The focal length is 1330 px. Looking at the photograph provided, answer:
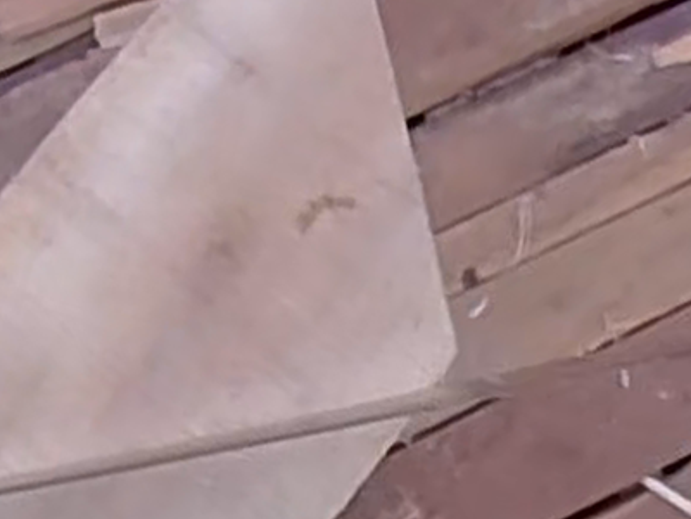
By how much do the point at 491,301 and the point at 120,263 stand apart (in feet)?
2.716

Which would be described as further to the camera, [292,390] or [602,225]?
[602,225]

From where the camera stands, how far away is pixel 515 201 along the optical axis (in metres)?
1.164

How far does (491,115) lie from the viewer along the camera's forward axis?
1.181 metres

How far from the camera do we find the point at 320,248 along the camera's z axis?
13.98 inches

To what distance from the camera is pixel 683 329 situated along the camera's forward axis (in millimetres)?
1148

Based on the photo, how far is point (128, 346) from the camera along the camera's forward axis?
0.350 metres

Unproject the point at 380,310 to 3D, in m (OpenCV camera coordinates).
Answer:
(0.009, 0.013, 0.354)

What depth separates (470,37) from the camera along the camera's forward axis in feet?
3.905

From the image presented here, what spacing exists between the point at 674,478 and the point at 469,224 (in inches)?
10.48

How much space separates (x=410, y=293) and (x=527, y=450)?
802mm

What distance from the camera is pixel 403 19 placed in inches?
46.66

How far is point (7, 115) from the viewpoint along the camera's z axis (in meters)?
1.149

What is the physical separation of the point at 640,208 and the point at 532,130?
115 mm

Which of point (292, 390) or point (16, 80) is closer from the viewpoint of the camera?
point (292, 390)

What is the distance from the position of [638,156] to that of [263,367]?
87.6 cm

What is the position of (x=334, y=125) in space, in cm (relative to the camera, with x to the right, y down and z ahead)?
(-0.3, -3.6, 35.8)

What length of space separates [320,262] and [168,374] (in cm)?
4.9

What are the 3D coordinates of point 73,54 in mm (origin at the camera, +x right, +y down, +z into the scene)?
(-239, -179, 1150)
